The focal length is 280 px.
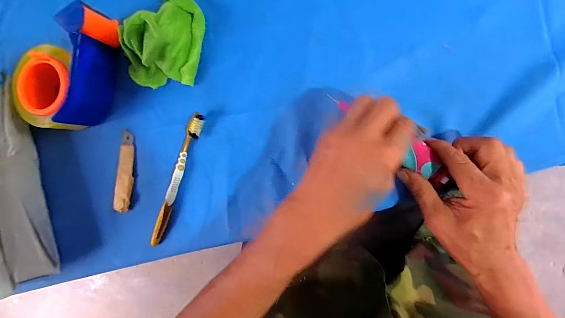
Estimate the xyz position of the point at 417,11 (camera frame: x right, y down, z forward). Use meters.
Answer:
(0.159, -0.174, 0.323)

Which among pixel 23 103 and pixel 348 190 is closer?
pixel 348 190

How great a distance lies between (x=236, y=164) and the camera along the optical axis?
0.37 m

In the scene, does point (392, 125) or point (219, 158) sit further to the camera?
point (219, 158)

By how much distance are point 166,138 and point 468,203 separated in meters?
0.37

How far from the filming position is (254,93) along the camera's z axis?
37.1 centimetres

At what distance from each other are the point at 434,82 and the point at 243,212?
0.921 ft

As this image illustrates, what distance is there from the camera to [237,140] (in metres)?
0.37

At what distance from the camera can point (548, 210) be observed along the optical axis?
821mm

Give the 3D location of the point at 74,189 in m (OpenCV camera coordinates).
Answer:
(-0.298, 0.044, 0.420)

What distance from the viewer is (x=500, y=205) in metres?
0.25

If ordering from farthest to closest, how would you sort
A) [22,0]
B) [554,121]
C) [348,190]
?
[22,0], [554,121], [348,190]

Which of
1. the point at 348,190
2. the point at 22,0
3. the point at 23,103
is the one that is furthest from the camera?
the point at 22,0

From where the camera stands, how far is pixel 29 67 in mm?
374

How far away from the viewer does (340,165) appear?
0.23 m

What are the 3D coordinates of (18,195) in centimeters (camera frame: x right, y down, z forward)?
(-35.3, 4.8, 39.6)

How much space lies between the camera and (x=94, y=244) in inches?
16.22

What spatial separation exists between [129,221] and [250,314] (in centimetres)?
22.5

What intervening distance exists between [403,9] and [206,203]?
34.3 centimetres

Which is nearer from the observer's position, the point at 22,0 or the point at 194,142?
the point at 194,142

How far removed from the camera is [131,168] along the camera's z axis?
404 millimetres

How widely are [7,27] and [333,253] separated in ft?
2.02

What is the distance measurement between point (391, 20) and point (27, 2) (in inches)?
20.74
